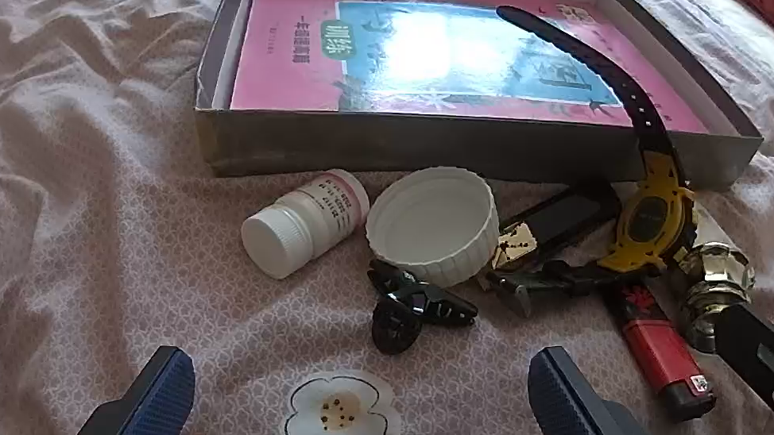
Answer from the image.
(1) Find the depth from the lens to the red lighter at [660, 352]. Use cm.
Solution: About 15.7 cm.
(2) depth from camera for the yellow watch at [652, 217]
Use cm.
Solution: Close to 19.6 cm.
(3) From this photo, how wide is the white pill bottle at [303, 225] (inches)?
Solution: Best guess: 1.0 in.
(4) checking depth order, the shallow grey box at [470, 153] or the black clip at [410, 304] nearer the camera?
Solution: The closer one is the black clip.
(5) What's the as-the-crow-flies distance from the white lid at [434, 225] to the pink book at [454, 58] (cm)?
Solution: approx 13.9 cm
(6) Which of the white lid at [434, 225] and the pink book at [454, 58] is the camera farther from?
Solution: The pink book, by depth.
